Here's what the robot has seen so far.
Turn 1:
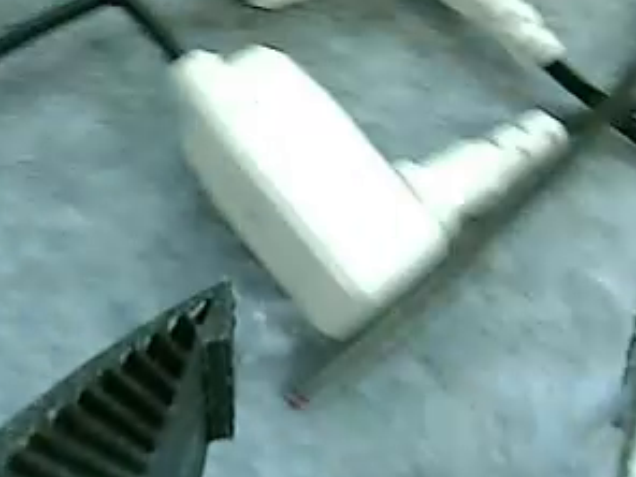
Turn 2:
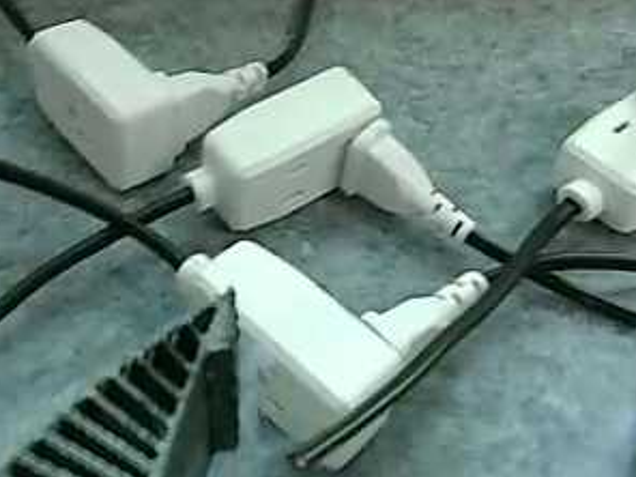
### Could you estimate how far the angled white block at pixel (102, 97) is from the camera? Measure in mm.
Approximately 255 millimeters.

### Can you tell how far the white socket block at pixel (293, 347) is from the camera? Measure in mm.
Approximately 208 millimeters.

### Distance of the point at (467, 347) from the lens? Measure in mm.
Approximately 246 millimeters.

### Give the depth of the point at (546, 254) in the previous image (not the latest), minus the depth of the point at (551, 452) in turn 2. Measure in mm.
-32 millimeters.

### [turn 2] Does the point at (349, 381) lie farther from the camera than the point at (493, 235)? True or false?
False.

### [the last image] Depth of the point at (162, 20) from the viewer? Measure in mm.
Approximately 328 millimeters.

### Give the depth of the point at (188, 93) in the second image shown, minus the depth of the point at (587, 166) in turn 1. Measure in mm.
61 millimeters.

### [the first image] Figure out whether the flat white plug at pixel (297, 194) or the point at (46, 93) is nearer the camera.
The flat white plug at pixel (297, 194).

